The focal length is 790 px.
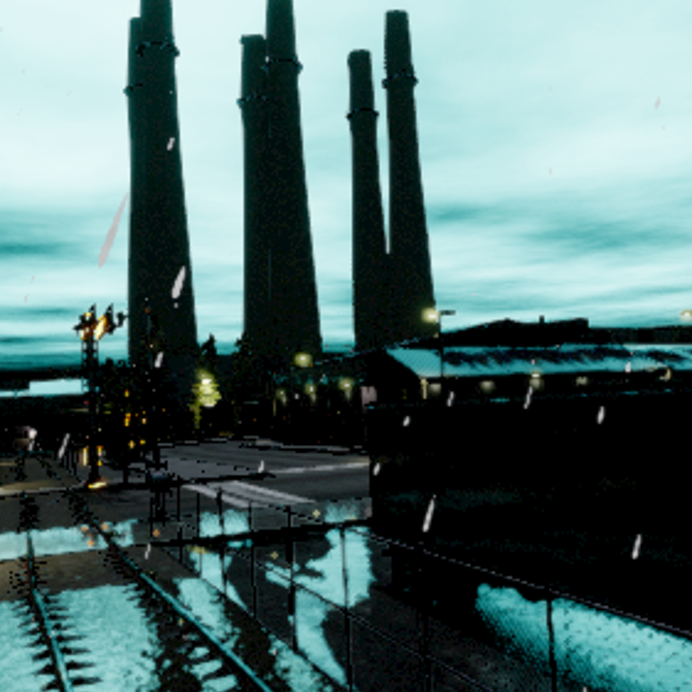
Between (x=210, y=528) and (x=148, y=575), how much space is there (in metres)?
7.39

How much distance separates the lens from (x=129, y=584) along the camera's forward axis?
644 inches

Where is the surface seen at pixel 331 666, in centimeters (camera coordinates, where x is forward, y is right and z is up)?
(1096, -21, -456)

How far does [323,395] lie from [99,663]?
65107mm

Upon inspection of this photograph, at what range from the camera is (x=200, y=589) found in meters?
15.9

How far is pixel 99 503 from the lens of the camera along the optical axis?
3541cm

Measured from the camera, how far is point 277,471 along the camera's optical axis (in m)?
49.0

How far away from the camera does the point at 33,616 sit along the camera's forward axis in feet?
44.8

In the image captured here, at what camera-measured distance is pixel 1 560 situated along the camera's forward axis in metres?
20.4

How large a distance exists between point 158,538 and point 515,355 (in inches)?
1873

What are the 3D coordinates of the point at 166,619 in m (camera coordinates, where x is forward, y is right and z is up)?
(13.37, -3.09, -4.75)

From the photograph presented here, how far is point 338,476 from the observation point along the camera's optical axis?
4309 cm

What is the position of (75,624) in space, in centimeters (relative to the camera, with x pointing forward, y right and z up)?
(1336, -464, -483)

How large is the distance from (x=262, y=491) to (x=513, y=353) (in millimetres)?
34883

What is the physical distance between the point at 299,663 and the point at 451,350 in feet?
181

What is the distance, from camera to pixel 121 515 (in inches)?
1201

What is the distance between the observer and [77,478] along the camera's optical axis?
156 ft
